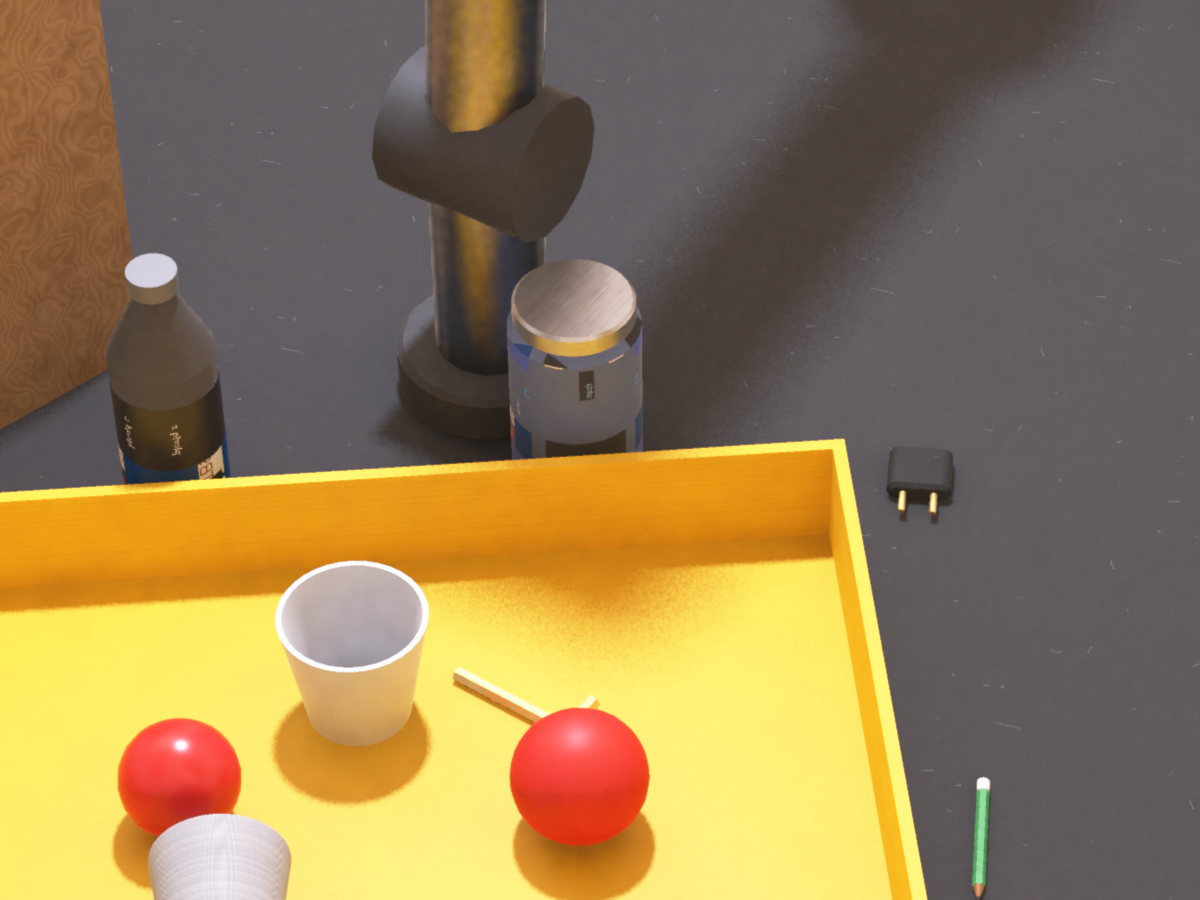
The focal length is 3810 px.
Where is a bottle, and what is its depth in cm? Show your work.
Pixel: (165, 382)
Edge pixels: (109, 374), (217, 362)
Apparent size = √((217 - 109)² + (374 - 362)²) = 109 px
Real size ≈ 6.3 cm
Depth = focal length × real size / apparent size = 3810 × 6.3 / 109 = 220.2 cm
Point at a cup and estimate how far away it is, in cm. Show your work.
Pixel: (354, 648)
Edge pixels: (332, 564), (394, 734)
Apparent size = √((394 - 332)² + (734 - 564)²) = 181 px
Real size ≈ 10.4 cm
Depth = focal length × real size / apparent size = 3810 × 10.4 / 181 = 218.9 cm
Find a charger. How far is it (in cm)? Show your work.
Pixel: (919, 475)
Edge pixels: (887, 477), (950, 483)
Apparent size = √((950 - 887)² + (483 - 477)²) = 63 px
Real size ≈ 3.8 cm
Depth = focal length × real size / apparent size = 3810 × 3.8 / 63 = 229.8 cm
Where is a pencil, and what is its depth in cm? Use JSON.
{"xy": [980, 836], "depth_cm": 213.8}
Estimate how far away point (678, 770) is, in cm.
218.1
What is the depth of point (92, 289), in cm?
238.8
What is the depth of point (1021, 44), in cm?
266.8
